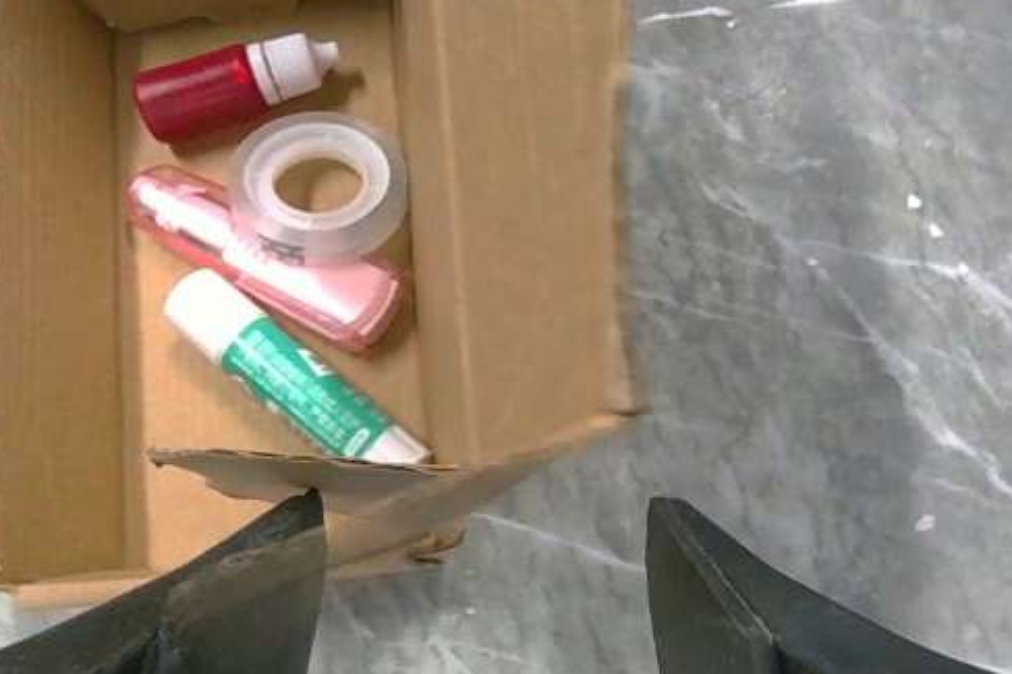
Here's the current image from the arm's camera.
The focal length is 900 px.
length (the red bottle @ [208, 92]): 60 mm
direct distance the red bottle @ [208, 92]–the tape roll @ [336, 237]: 60 mm
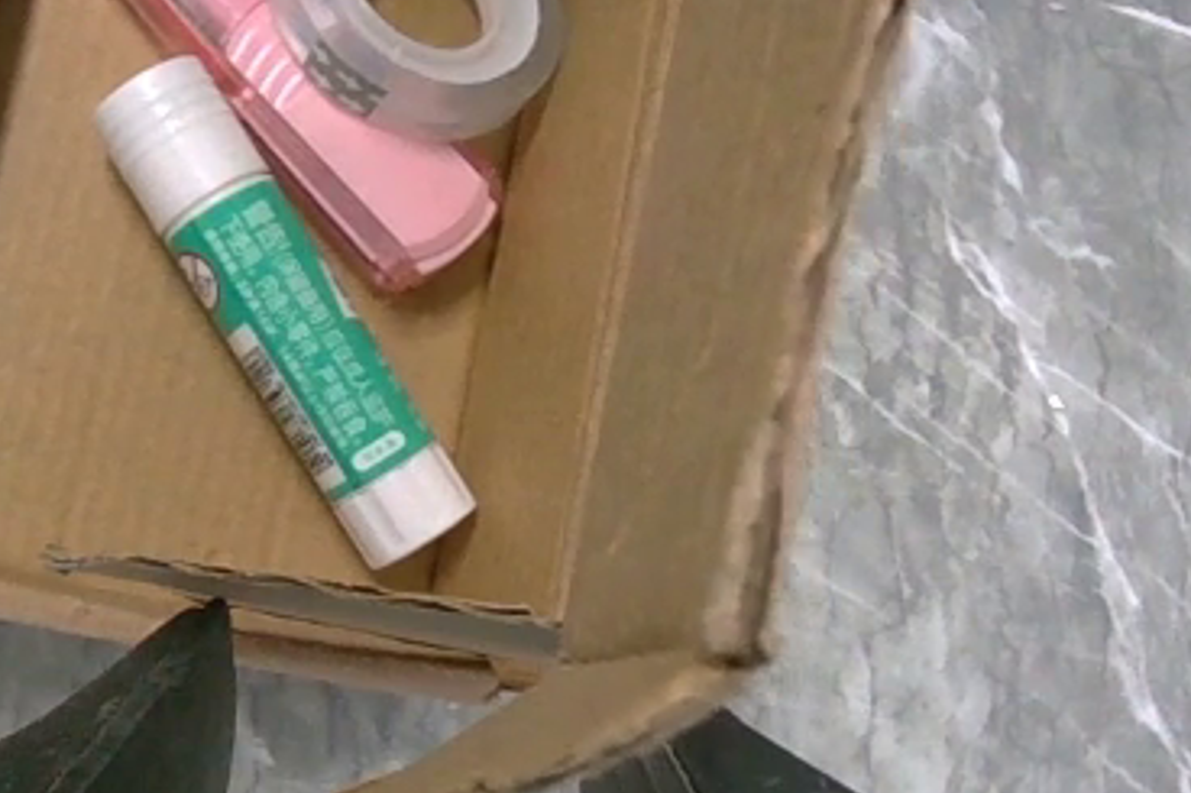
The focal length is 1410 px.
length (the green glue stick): 81 mm
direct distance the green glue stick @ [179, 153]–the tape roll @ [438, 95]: 42 mm
